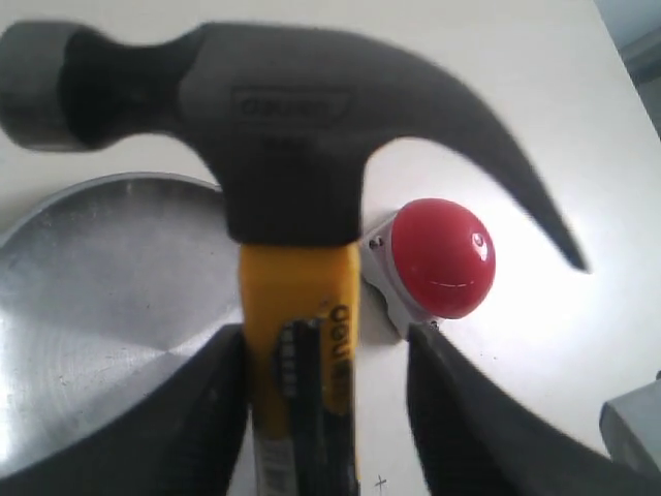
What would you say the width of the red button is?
2.8 inches.
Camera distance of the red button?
13.5 inches.
